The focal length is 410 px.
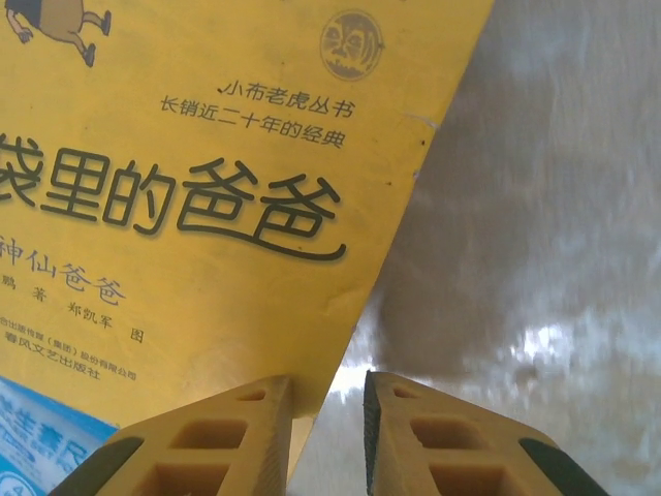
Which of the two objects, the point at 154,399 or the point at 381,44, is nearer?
the point at 381,44

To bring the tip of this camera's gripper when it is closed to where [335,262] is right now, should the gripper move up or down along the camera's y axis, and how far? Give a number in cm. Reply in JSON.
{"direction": "up", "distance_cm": 3.1}

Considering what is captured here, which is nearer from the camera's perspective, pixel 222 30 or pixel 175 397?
pixel 222 30

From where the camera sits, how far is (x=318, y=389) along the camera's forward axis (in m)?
0.084

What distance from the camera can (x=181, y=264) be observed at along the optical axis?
0.084 m

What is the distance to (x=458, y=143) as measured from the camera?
7.9 cm

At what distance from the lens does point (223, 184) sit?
0.078m

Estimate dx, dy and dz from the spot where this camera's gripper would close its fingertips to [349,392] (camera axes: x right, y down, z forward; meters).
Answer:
(0.005, 0.004, 0.010)

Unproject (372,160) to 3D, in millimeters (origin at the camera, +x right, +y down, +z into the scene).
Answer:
(8, -15, 72)

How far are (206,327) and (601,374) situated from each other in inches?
3.40

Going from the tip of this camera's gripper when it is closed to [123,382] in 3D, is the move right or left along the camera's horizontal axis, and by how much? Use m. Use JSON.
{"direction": "left", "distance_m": 0.049}

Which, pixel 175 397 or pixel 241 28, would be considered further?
pixel 175 397

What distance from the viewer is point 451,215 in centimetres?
8.4

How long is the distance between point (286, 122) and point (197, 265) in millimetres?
34

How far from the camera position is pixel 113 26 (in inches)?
3.04

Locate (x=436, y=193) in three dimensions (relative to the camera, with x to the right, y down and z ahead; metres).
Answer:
(0.022, -0.011, 0.083)

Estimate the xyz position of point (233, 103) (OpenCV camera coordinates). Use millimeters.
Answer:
(-17, -26, 75)

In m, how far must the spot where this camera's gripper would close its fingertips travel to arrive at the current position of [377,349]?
0.015

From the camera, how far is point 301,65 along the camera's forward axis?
0.071m

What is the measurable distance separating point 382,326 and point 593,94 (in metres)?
0.062

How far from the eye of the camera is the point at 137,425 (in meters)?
0.067

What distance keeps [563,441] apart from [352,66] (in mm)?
97

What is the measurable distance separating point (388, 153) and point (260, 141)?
24 mm

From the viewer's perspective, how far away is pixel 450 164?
0.264 feet

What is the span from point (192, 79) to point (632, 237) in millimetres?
89
